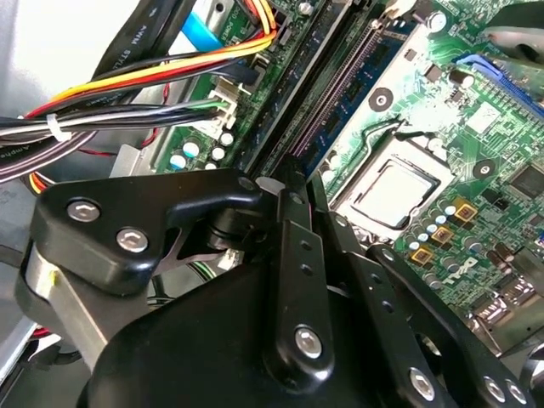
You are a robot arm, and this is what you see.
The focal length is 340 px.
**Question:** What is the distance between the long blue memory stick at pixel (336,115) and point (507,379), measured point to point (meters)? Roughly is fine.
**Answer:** 0.11m

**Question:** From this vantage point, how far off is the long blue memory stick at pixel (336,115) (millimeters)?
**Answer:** 154mm

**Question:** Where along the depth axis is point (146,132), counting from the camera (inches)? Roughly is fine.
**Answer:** 7in

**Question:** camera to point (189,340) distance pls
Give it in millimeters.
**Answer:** 64mm

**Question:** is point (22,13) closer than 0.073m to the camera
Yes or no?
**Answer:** no

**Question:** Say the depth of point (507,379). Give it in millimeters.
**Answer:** 86mm

